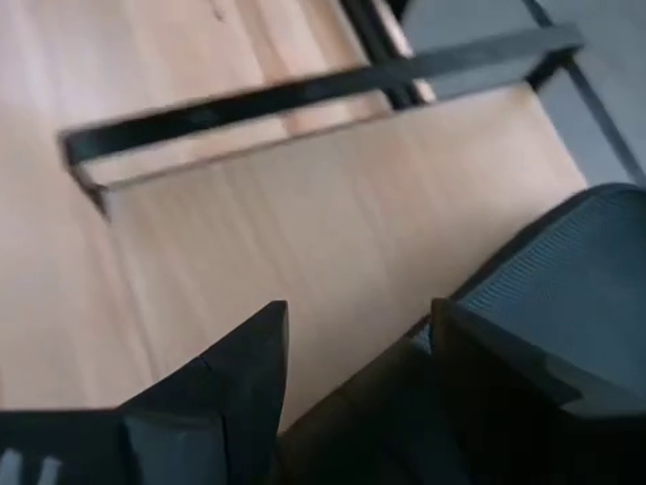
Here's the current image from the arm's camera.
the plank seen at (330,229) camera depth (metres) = 0.164
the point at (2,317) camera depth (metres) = 0.267
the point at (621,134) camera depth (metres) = 1.588
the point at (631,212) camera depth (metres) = 0.194
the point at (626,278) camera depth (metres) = 0.186
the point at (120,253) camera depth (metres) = 0.149
